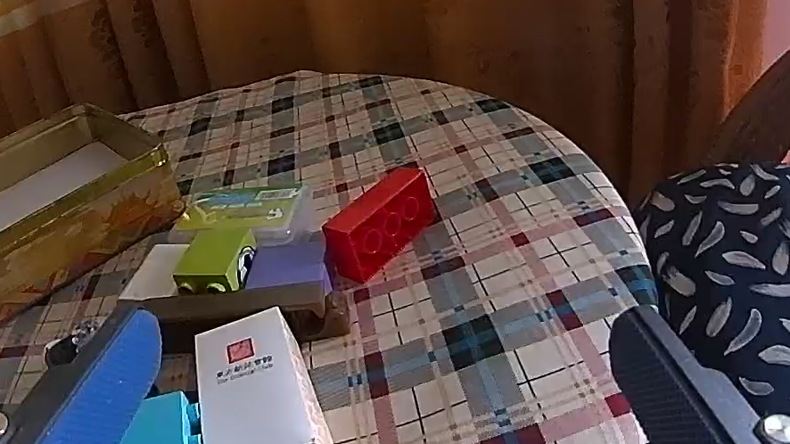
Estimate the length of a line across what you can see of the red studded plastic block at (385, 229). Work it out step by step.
Real size ≈ 3.6 cm
Opposite edges: (359, 197), (401, 249)
Apparent size = √((401 − 359)² + (249 − 197)²) = 67 px
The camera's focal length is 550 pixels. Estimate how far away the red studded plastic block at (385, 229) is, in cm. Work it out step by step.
Distance = focal length × real size / apparent size = 550 × 3.6 / 67 = 29.6 cm
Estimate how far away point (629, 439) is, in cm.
15.6
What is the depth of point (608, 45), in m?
0.526
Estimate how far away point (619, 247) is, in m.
0.245
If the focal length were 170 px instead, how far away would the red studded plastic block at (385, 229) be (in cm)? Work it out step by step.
Distance = focal length × real size / apparent size = 170 × 3.6 / 67 = 9.1 cm
